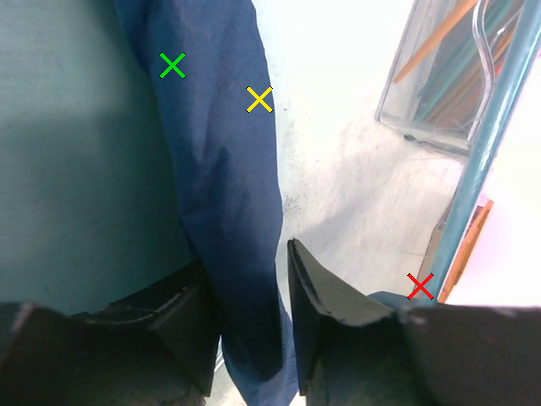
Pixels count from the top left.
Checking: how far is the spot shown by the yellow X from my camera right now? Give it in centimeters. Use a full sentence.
In this image, the depth of the spot shown by the yellow X is roughly 10.4 centimeters.
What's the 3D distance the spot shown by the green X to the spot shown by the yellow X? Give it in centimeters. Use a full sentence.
The distance separating the spot shown by the green X and the spot shown by the yellow X is roughly 3.0 centimeters.
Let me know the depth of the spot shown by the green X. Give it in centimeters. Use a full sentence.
The range from the camera to the spot shown by the green X is 8.3 centimeters.
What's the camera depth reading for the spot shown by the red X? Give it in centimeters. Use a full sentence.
The image puts the spot shown by the red X at a depth of 67.5 centimeters.
